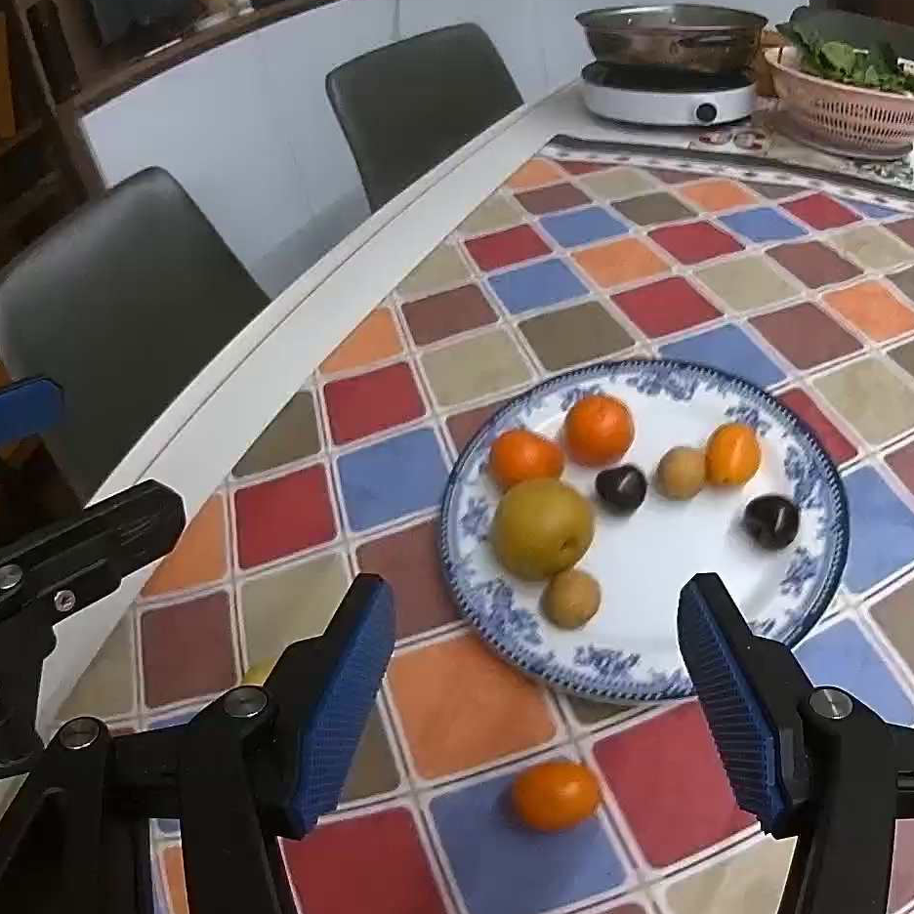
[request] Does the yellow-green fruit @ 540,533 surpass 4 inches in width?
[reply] no
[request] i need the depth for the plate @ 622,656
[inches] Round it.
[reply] Measured from the camera, the plate @ 622,656 is 10 inches away.
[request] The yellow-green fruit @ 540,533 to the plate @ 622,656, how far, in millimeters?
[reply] A straight line from the yellow-green fruit @ 540,533 to the plate @ 622,656 would be 69 millimeters long.
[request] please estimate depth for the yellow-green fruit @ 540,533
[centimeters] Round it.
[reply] Relative to the camera, the yellow-green fruit @ 540,533 sits at a depth of 27 centimeters.
